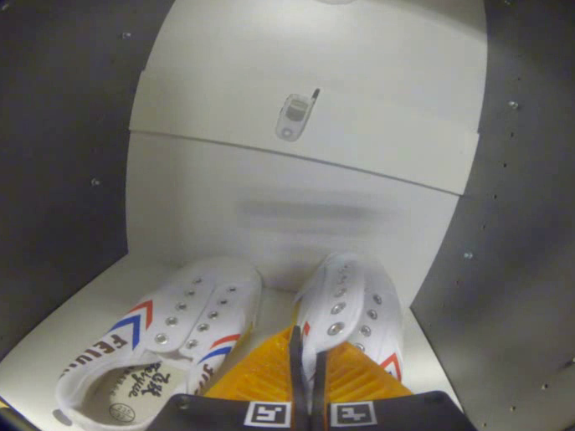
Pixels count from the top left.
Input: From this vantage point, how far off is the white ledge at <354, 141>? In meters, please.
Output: 0.245 meters
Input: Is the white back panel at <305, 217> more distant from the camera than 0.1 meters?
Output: yes
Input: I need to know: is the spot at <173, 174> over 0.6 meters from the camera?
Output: no
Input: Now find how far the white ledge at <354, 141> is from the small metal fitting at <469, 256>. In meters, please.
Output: 0.171 meters
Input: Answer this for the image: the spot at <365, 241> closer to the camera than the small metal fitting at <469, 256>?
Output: no
